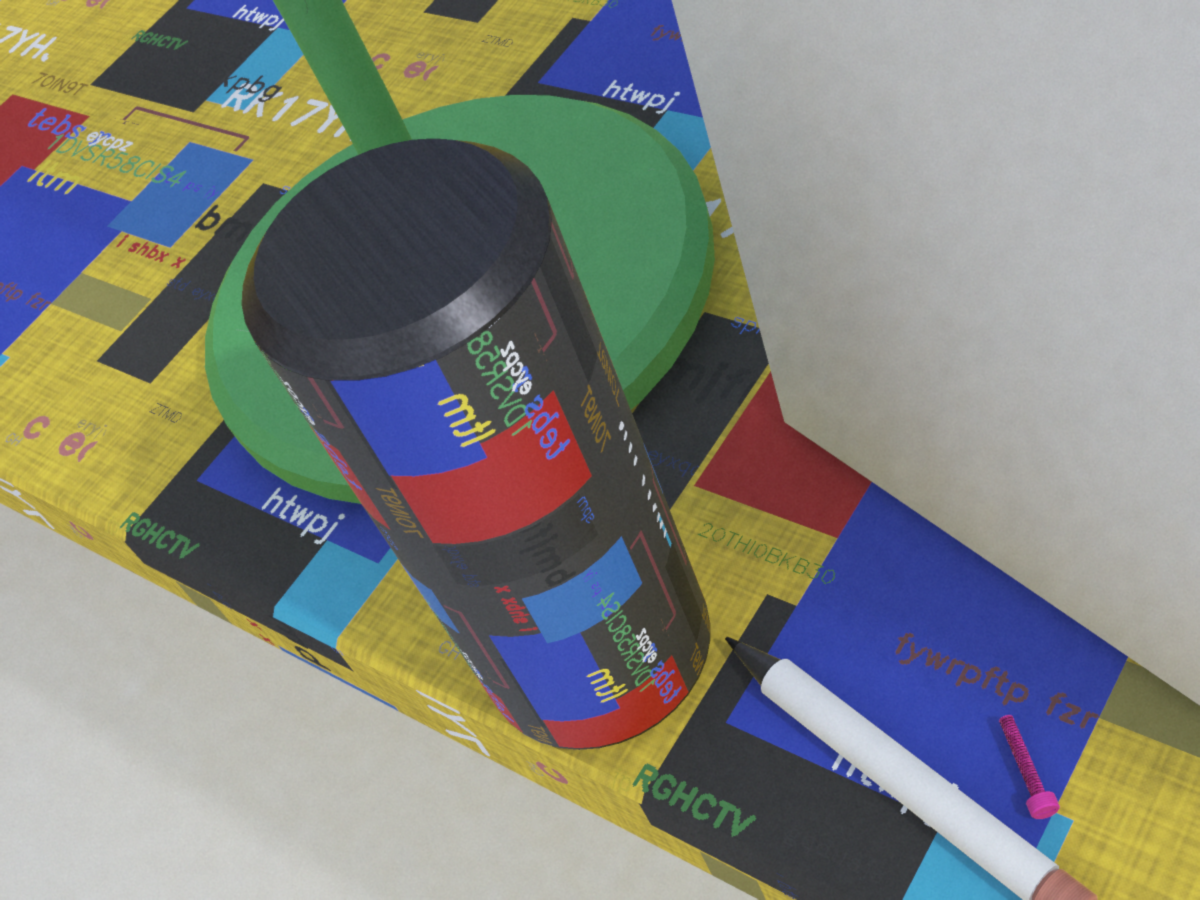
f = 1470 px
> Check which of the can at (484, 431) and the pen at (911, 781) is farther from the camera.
The pen
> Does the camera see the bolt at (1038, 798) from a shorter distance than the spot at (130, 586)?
Yes
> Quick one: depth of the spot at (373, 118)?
Around 36.0 cm
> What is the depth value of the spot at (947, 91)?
Around 22.1 cm
